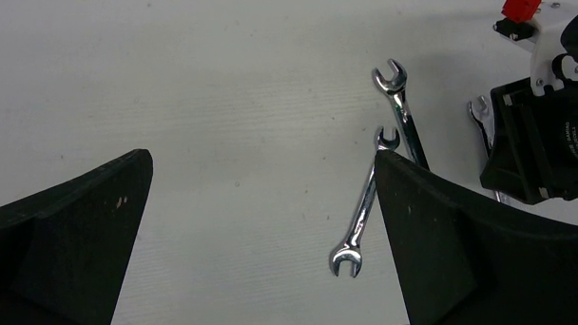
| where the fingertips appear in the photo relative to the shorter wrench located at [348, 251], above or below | above |
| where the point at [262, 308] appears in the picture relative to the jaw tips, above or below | below |
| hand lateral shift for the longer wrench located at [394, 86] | 12.6 centimetres to the right |
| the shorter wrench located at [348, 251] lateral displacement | 7.2 centimetres to the right |
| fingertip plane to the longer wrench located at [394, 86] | 17.9 centimetres |
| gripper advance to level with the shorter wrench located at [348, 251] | 3.8 centimetres |
